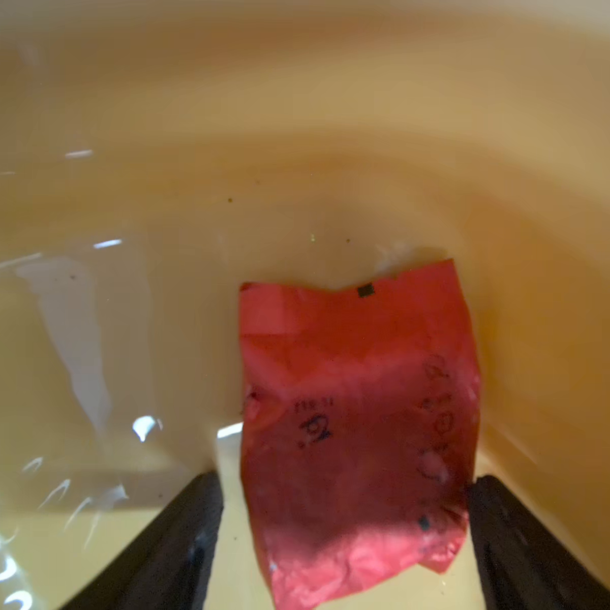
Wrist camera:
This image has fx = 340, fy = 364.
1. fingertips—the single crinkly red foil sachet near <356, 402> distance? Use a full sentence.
Measured at the fingertips, my distance to the single crinkly red foil sachet near <356, 402> is 3.4cm.
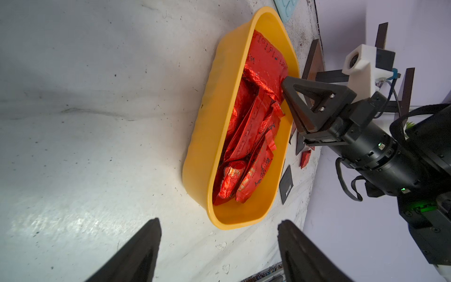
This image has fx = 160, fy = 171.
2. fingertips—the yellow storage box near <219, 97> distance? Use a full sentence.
Measured at the fingertips, my distance to the yellow storage box near <219, 97> is 11.8cm.
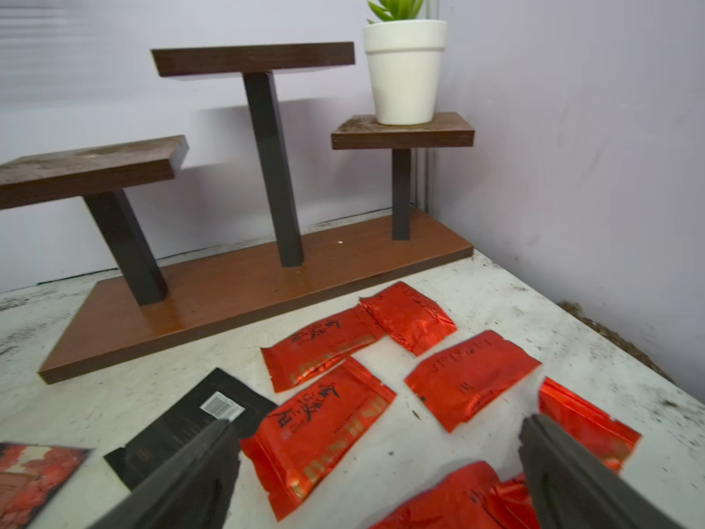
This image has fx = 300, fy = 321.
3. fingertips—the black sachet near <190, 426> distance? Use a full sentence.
Measured at the fingertips, my distance to the black sachet near <190, 426> is 20.3cm.
